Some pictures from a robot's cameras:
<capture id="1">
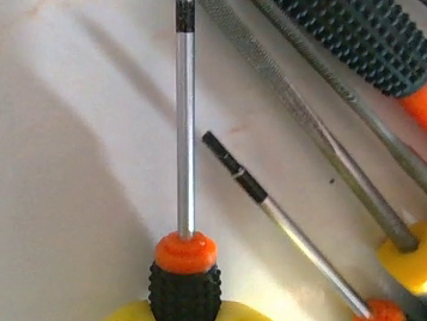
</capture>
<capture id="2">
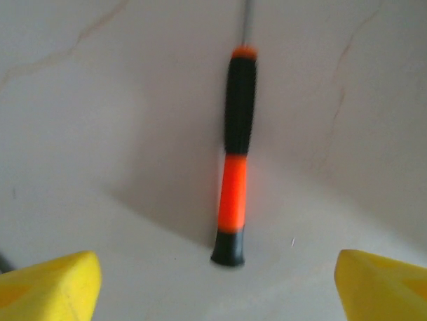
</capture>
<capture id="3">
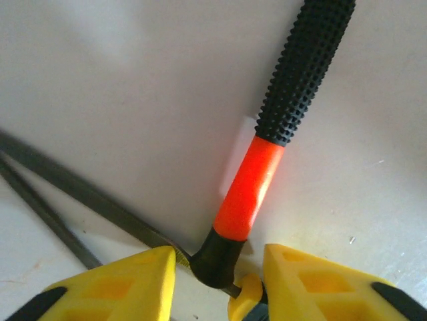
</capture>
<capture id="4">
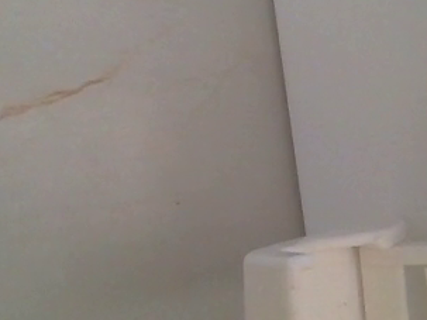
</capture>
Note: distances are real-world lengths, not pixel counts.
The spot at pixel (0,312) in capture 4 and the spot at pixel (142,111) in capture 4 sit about 5.5 cm from each other.
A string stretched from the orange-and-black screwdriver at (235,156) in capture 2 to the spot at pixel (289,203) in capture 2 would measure 3.6 cm.
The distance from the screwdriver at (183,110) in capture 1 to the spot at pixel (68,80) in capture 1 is 2.1 cm.
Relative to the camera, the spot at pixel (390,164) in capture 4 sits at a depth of 11.8 cm.
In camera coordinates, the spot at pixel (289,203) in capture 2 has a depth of 13.1 cm.
